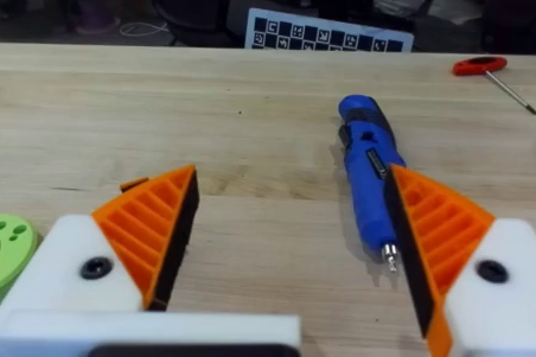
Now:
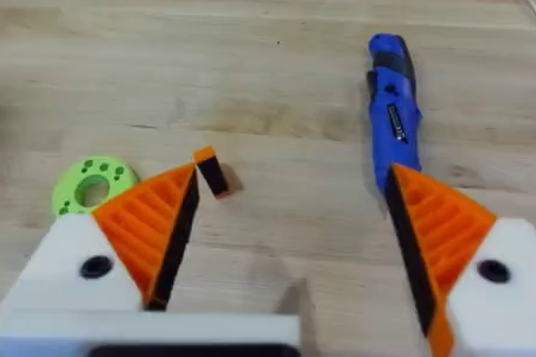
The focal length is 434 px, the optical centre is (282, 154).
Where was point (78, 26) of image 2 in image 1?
[18, 100]
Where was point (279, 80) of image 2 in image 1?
[239, 143]
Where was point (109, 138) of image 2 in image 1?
[20, 201]
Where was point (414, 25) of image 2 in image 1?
[385, 99]
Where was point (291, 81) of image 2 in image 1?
[253, 144]
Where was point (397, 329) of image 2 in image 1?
out of view
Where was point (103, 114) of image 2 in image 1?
[20, 177]
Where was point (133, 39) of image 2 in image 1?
[77, 110]
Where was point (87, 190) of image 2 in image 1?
out of view
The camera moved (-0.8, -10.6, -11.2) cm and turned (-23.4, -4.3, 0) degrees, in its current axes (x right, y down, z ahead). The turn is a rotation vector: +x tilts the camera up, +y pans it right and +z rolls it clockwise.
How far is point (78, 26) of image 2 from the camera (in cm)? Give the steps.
In image 1: (18, 100)
Lens distortion: small
With the camera's turn undone = (18, 100) rotated by (23.4, 4.3, 0) degrees = (27, -94)
Shift in y = -94 - 26 = -120 px
Pixels from centre = -94 - 154 = -248 px
Depth = (focal length * move down - pixels from centre * move ahead) / shift = (434 * (-10.6) - (-248) * (-11.2)) / (-120) = (-4600.4 - 2777.6) / (-120) = -7378 / (-120) = 61.5 cm
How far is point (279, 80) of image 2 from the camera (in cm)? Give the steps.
In image 1: (239, 143)
Lens distortion: small
With the camera's turn undone = (239, 143) rotated by (23.4, 4.3, 0) degrees = (269, -47)
Shift in y = -47 - 80 = -127 px
Pixels from centre = -47 - 154 = -201 px
Depth = (focal length * move down - pixels from centre * move ahead) / shift = (434 * (-10.6) - (-201) * (-11.2)) / (-127) = (-4600.4 - 2251.2) / (-127) = -6851.6 / (-127) = 53.9 cm
